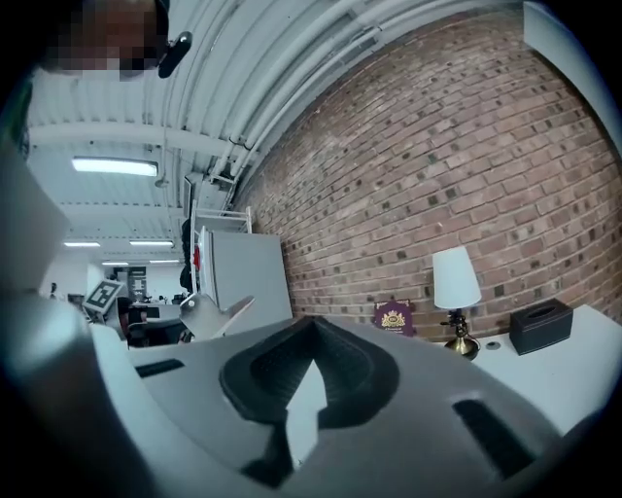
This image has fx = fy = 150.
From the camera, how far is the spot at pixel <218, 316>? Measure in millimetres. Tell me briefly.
Around 197 mm.

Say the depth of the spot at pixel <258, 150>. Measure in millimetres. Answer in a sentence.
I'd estimate 1664 mm.

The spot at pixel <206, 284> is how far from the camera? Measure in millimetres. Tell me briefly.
About 688 mm.

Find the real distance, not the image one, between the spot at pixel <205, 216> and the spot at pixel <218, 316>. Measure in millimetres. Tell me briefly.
Roughly 1478 mm.

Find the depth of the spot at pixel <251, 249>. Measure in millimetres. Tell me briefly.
About 947 mm.

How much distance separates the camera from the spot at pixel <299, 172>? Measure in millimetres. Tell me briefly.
Approximately 1078 mm.

